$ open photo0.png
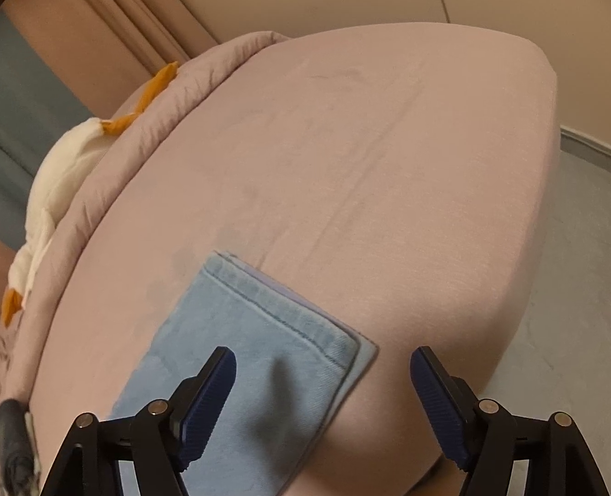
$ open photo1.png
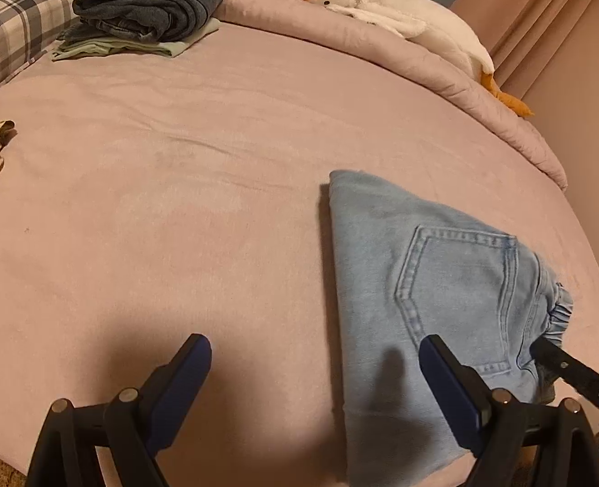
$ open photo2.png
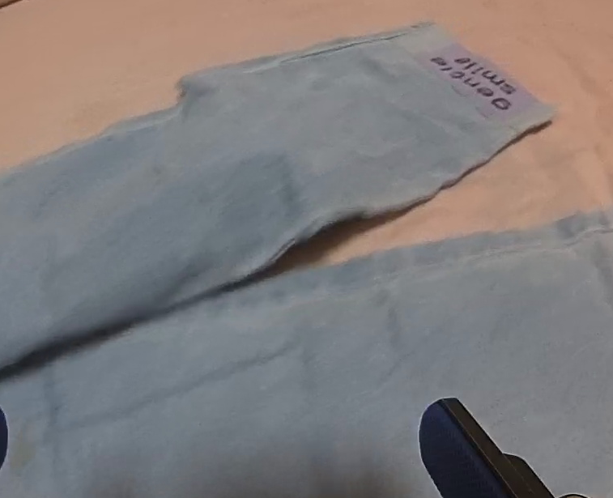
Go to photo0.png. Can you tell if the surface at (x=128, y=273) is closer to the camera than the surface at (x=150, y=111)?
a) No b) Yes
b)

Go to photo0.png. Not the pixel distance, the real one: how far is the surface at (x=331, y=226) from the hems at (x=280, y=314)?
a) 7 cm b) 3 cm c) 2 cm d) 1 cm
a)

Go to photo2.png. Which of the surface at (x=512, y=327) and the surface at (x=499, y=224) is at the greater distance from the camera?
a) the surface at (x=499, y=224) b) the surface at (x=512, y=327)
a)

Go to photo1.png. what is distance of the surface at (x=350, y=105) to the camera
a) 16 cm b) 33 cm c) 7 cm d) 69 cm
b)

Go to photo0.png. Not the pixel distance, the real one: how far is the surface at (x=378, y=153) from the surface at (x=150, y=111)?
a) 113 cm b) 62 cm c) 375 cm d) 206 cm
b)

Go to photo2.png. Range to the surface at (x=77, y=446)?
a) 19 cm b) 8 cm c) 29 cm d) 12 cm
a)

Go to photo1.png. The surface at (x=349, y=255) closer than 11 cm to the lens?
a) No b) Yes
a)

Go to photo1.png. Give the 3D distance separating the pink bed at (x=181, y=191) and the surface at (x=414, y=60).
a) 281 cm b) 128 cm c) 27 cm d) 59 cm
d)

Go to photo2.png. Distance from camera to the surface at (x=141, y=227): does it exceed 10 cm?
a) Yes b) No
a)

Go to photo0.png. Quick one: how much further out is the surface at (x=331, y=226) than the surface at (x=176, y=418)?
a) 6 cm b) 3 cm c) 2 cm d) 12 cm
d)

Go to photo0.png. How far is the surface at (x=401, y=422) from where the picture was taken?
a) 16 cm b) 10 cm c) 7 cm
b)

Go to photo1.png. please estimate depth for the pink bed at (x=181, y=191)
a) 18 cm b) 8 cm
a)

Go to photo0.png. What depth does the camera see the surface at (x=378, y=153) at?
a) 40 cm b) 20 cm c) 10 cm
b)

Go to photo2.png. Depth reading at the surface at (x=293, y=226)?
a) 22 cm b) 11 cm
a)

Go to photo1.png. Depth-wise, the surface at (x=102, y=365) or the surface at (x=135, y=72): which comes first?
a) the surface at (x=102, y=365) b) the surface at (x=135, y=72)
a)

